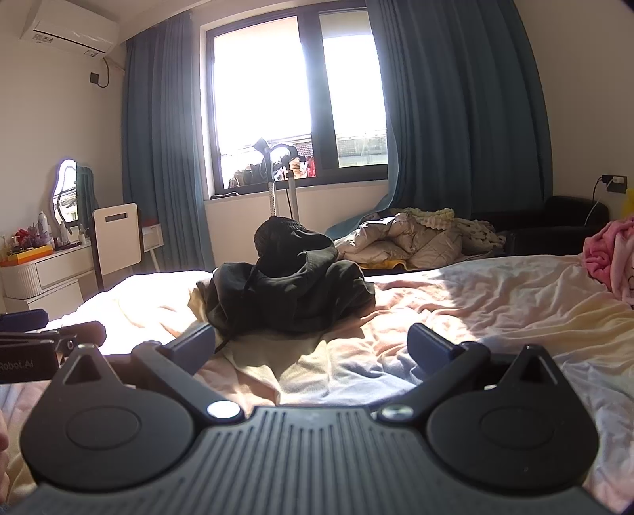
Measure point (x=333, y=180) to the dark armchair at (x=563, y=226), straight line. (in meters)
Answer:
1.37
Q: distance between point (x=107, y=204) and point (x=66, y=216) in meters?
Answer:
0.43
whats closer to the camera the dark armchair at (x=563, y=226) or point (x=250, y=37)
Answer:
dark armchair at (x=563, y=226)
Is it the case that point (x=107, y=204) is closer to the camera than point (x=161, y=299)? (yes/no)
Answer:
No
How far does the camera sit from point (x=333, y=180) in meters?
Answer:
1.85
How far would I have to move to get from point (x=324, y=125) to point (x=161, y=299) in a straight line in meters?
Answer:
1.63
Which is nearer to us in this shot, point (x=324, y=125) or point (x=66, y=216)?
Answer:
point (x=66, y=216)
